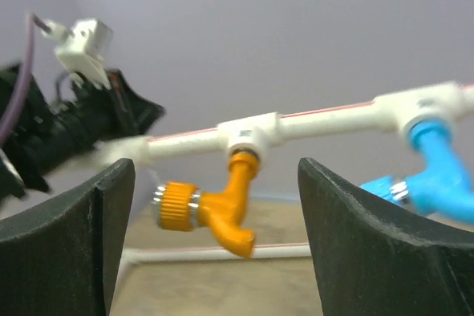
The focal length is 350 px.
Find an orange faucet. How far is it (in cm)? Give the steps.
Pixel: (191, 209)
Edge pixels: (154, 199), (247, 204)
Apparent size = √((247 − 154)² + (204 − 199)²) = 93 px
True size ≈ 7.0 cm
Distance from the camera = focal length × true size / apparent size = 350 × 7.0 / 93 = 26.3 cm
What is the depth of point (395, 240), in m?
0.068
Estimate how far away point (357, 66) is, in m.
0.608
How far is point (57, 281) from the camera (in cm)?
7.9
